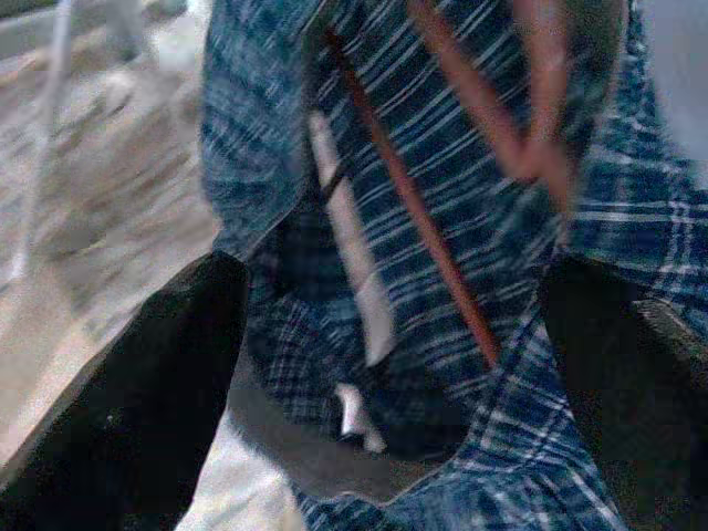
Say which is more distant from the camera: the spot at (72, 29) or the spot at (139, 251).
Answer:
the spot at (139, 251)
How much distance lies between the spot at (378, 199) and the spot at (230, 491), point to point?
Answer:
66.2cm
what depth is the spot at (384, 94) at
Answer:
18.2cm
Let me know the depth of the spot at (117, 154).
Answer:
94.8cm
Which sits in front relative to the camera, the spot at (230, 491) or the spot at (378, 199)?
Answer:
the spot at (378, 199)
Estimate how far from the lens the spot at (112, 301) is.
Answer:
81.7cm
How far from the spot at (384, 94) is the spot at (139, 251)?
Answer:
80.8cm
